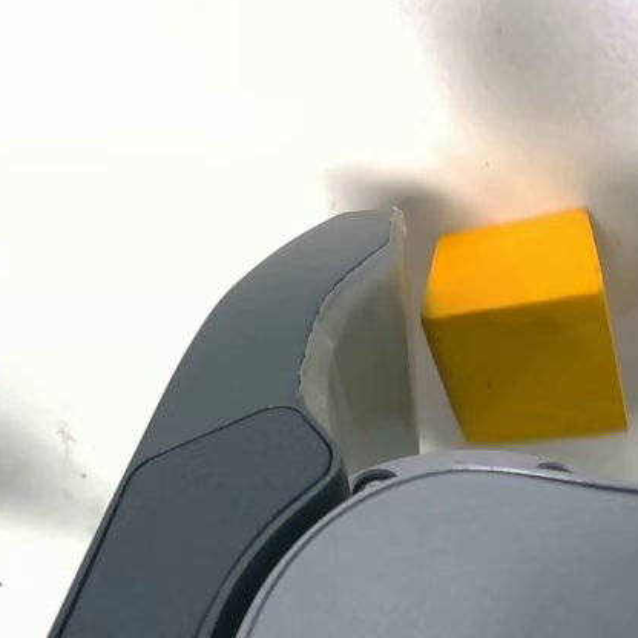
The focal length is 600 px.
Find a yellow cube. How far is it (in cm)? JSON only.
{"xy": [516, 316], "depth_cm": 12.3}
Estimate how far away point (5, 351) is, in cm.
22.4
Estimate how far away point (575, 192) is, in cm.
15.3
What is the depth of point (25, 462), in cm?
25.9
